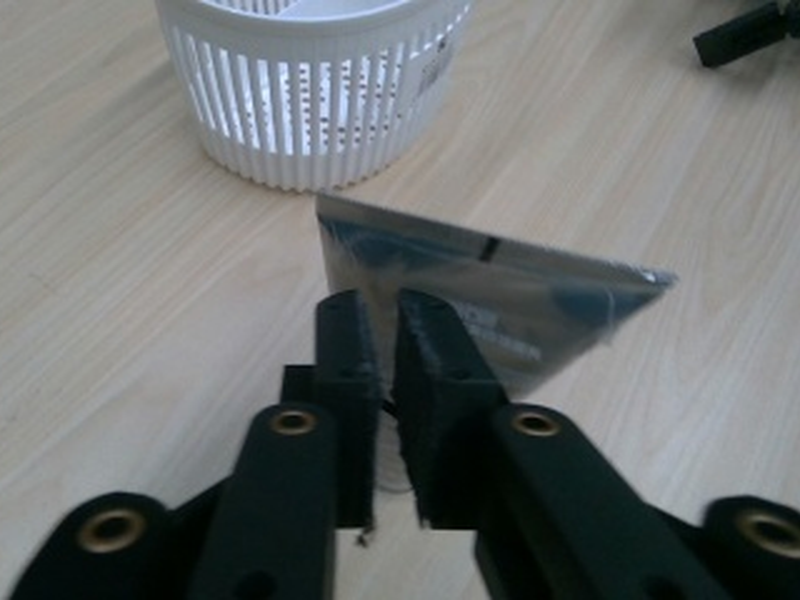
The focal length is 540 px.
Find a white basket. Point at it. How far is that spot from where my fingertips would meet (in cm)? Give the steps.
Where the fingertips would meet: pixel (378, 336), depth: about 11.4 cm
White basket: pixel (311, 73), depth: about 20.8 cm
Ahead = object depth - fingertip depth = 20.8 - 11.4 = 9.4 cm
Right of the fingertips: about -1.8 cm
Down from the fingertips: about -9.5 cm
Straight-line distance = sqrt(ahead^2 + right^2 + down^2) = sqrt(9.4^2 + (-1.8)^2 + (-9.5)^2) = 13.5 cm
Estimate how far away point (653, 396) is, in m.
0.231
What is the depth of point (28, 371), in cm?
22.9
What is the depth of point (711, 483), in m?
0.214
